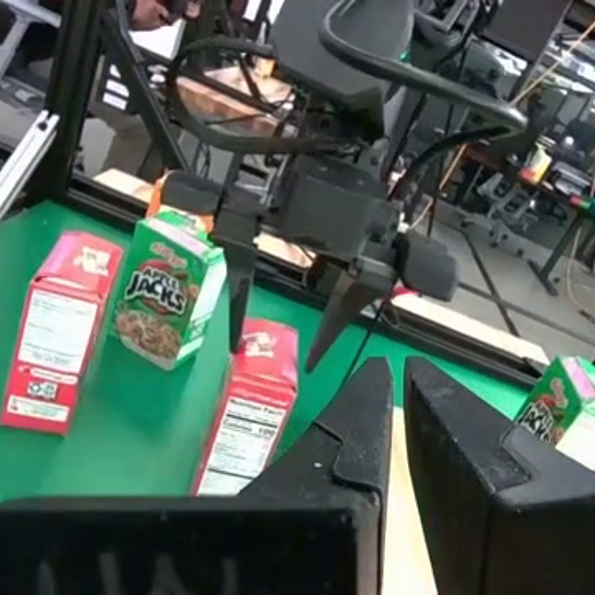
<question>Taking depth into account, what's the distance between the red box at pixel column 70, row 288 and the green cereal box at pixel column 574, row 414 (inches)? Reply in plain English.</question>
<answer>Roughly 13.5 inches in a straight line.</answer>
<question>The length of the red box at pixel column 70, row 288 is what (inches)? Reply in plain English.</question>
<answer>Around 5.5 inches, longest side.</answer>
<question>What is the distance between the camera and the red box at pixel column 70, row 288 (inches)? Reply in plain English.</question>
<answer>The camera is 12.7 inches from the red box at pixel column 70, row 288.</answer>
